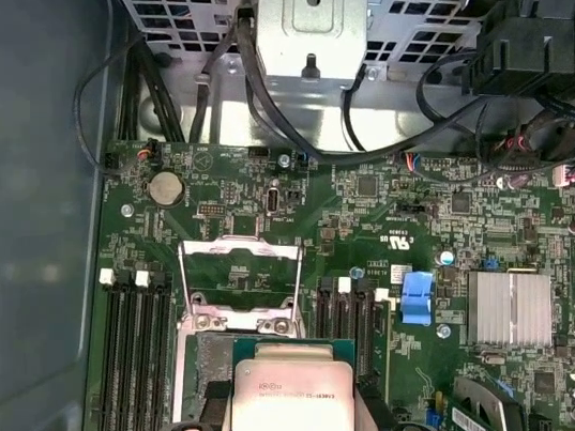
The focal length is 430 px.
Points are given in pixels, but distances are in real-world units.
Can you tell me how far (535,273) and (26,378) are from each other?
0.926 ft

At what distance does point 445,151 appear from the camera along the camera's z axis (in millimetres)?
283

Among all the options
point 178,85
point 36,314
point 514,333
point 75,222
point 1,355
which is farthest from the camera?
point 178,85

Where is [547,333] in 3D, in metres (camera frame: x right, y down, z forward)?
(0.149, 0.067, 0.246)

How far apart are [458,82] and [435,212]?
9.6 centimetres

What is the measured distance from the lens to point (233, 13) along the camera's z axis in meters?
0.230

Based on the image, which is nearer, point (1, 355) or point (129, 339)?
point (1, 355)

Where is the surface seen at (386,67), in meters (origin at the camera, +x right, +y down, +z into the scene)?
(0.065, -0.098, 0.287)

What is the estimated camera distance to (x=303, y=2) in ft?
0.620

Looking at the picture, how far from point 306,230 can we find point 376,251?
4.4cm

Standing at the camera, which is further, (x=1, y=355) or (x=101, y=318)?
(x=101, y=318)

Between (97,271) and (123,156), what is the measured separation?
0.236 ft

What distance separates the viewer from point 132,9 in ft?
0.755

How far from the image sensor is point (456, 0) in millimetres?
215

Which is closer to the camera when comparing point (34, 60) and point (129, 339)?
point (34, 60)

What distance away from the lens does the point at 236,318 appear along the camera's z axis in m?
0.245

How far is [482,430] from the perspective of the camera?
0.637ft

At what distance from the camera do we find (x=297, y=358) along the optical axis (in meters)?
0.153

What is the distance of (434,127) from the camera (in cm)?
25.4

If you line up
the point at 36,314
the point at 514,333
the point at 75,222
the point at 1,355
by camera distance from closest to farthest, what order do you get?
the point at 1,355 < the point at 36,314 < the point at 75,222 < the point at 514,333

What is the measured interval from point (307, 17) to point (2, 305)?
176mm

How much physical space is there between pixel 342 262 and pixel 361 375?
0.067 metres

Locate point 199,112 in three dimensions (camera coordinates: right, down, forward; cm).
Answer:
(-5.8, -6.8, 27.9)
